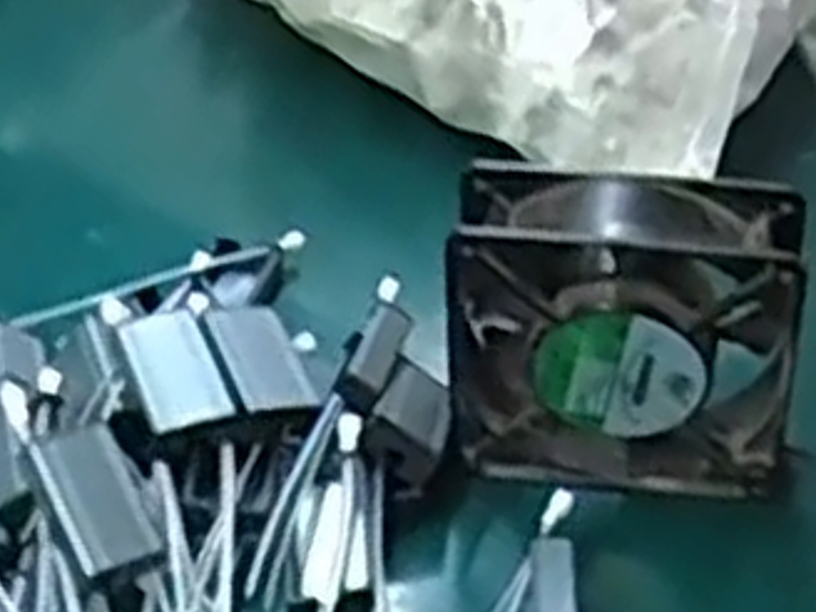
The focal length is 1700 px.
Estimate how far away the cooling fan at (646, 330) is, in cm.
59.2
